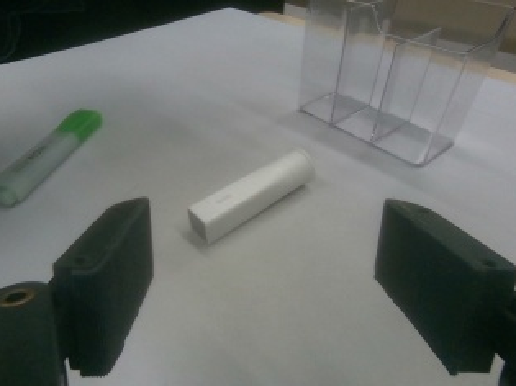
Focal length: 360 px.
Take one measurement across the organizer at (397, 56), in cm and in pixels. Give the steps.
True size: about 13.3 cm
Edges: (301, 70), (479, 85)
Apparent size = sqrt((479 - 301)^2 + (85 - 70)^2) = 179 px
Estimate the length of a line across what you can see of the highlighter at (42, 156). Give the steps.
True size: about 2.3 cm
Edges: (34, 147), (54, 169)
Apparent size = sqrt((54 - 34)^2 + (169 - 147)^2) = 30 px
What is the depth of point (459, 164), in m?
0.270
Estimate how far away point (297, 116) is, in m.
0.330
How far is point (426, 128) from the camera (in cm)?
24.7
